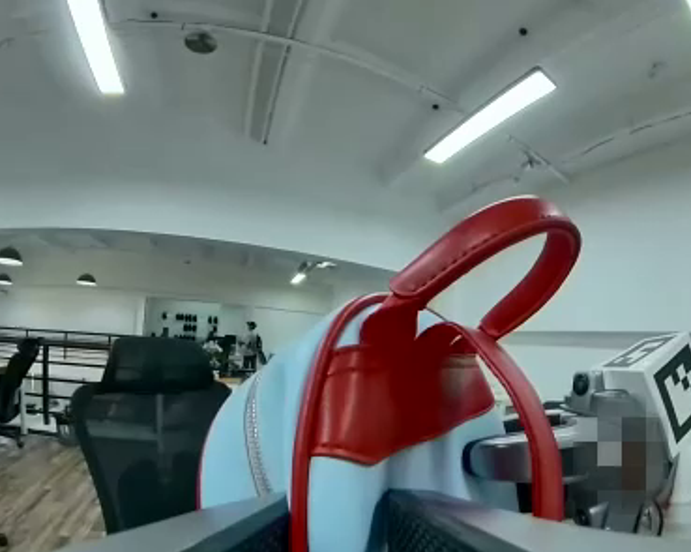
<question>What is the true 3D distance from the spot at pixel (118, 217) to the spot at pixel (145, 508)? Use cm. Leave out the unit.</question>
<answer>292.7</answer>
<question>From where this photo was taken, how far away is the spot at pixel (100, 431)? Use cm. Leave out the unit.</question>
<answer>57.3</answer>
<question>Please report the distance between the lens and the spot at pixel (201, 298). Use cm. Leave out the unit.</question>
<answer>596.8</answer>
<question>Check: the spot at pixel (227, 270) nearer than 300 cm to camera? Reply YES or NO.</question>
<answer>NO</answer>
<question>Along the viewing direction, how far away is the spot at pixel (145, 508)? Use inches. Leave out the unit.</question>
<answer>21.8</answer>
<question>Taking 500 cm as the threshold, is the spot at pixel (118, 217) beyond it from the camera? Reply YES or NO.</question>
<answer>NO</answer>
